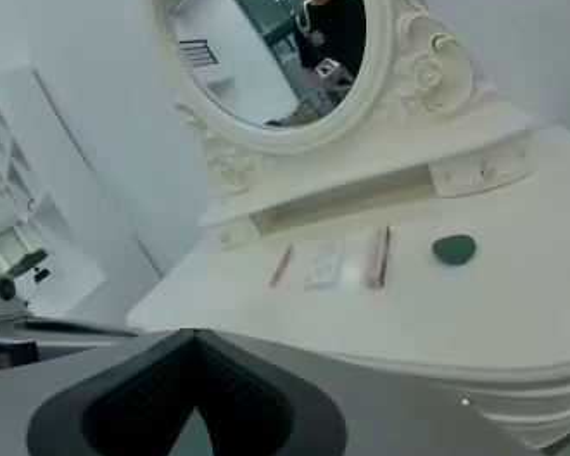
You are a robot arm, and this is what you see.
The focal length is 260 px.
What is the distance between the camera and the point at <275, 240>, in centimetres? About 62.0 cm
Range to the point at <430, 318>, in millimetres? About 286 mm
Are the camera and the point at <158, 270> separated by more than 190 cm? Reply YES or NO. NO
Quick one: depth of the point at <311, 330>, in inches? About 13.8 in
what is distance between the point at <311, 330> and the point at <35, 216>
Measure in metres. About 1.624 m
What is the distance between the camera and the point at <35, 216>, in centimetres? About 105.8 cm
